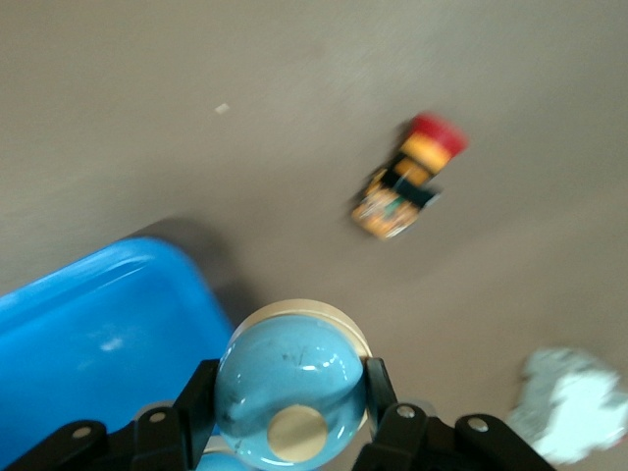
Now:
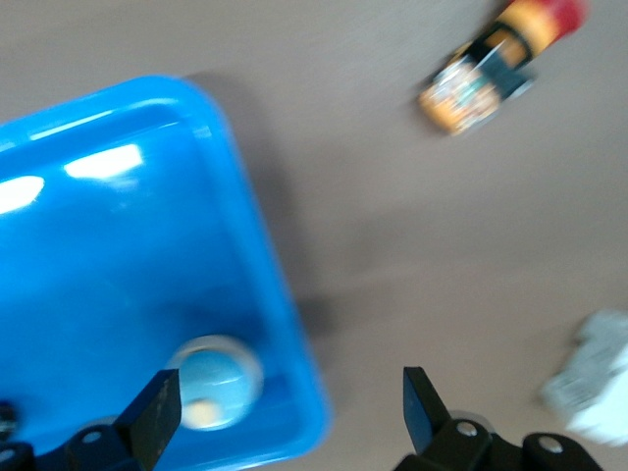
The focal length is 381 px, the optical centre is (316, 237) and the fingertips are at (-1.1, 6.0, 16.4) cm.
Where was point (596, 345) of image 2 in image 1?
[539, 380]
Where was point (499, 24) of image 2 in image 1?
[403, 154]
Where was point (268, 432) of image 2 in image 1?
out of view
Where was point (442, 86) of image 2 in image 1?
[369, 207]
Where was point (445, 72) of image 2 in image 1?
[370, 195]
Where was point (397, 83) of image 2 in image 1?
[331, 202]
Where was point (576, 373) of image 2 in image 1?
[529, 406]
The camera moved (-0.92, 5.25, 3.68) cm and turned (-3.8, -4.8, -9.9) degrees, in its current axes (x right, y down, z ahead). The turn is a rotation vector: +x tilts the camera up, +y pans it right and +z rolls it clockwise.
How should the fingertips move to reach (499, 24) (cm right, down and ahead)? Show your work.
Same point in image 1: (403, 154)
Lens distortion: small
Without the rotation = (403, 154) rotated by (3.8, 4.8, 9.9) degrees = (455, 145)
Parallax in y = 145 - 24 = 121 px
Pixels from centre = 145 - 237 = -92 px
Depth = (focal length * move down - pixels from centre * move ahead) / parallax = (381 * 5.25 - (-92) * 3.68) / 121 = (2000.25 - (-338.56)) / 121 = 2338.81 / 121 = 19.3 cm
Right of the camera ~ 9.4 cm
Down from the camera ~ -10.9 cm
Offset = (right, down, depth) - fingertips = (9.4, -10.9, 19.3) - (-1.1, 6.0, 16.4) = (10.5, -16.9, 2.9) cm
Between the fingers? no
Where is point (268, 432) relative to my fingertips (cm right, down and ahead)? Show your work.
Same point in image 1: out of view, so can't triangulate
Estimated depth ~ 27.6 cm
Right of the camera ~ -3.5 cm
Down from the camera ~ 14.3 cm
Offset = (right, down, depth) - fingertips = (-3.5, 14.3, 27.6) - (-1.1, 6.0, 16.4) = (-2.4, 8.3, 11.2) cm
Between the fingers? no
